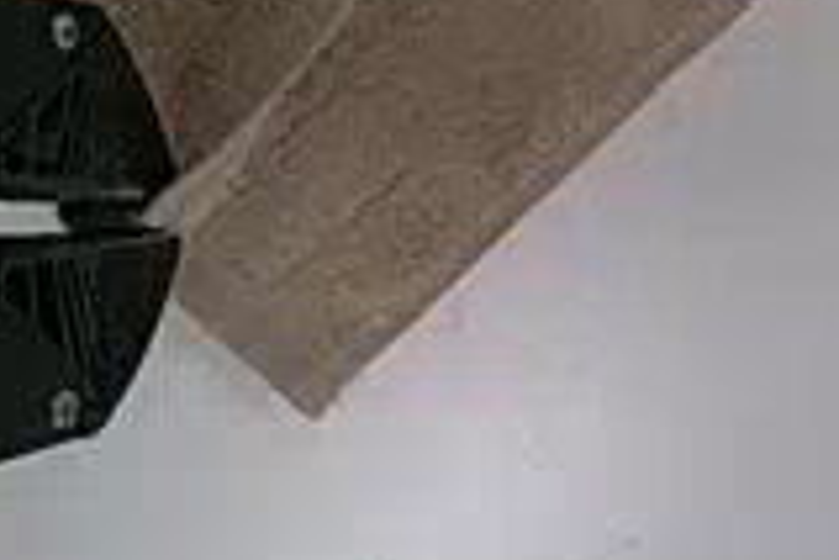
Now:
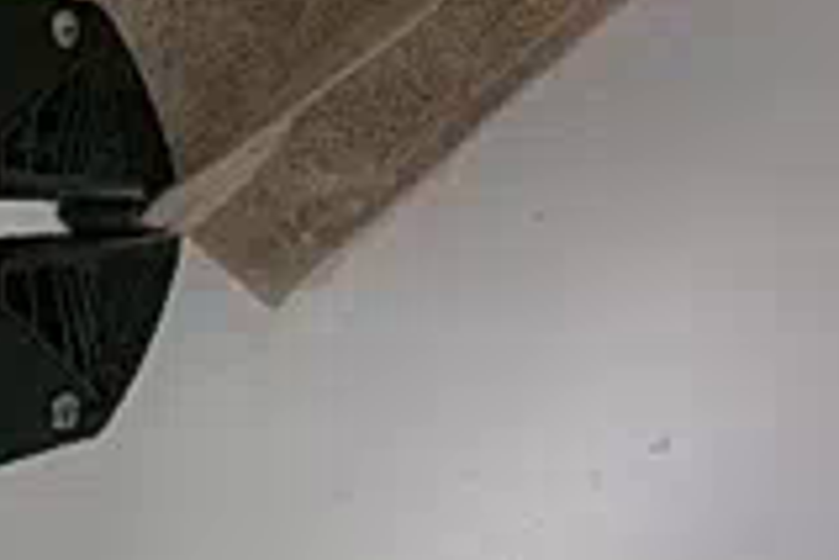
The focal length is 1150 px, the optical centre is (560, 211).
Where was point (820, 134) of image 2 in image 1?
[762, 272]
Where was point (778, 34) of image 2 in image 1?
[729, 192]
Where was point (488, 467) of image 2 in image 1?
out of view
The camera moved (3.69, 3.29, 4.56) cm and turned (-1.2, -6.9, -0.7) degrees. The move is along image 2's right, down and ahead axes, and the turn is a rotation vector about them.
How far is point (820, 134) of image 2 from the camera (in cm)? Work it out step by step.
In image 1: (762, 272)
Lens distortion: small
Without the rotation = (762, 272) rotated by (1.2, 6.9, 0.7) degrees = (908, 253)
Disparity in y = 253 - 134 = 119 px
Pixels from centre = 253 - 211 = 42 px
Depth = (focal length * move down - pixels from centre * move ahead) / disparity = (1150 * 3.29 - 42 * 4.56) / 119 = (3783.5 - 191.52) / 119 = 3591.98 / 119 = 30.2 cm
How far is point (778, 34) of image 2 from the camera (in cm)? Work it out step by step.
In image 1: (729, 192)
Lens distortion: small
Without the rotation = (729, 192) rotated by (1.2, 6.9, 0.7) degrees = (874, 170)
Disparity in y = 170 - 34 = 136 px
Pixels from centre = 170 - 211 = -41 px
Depth = (focal length * move down - pixels from centre * move ahead) / disparity = (1150 * 3.29 - (-41) * 4.56) / 136 = (3783.5 - (-186.96)) / 136 = 3970.46 / 136 = 29.2 cm
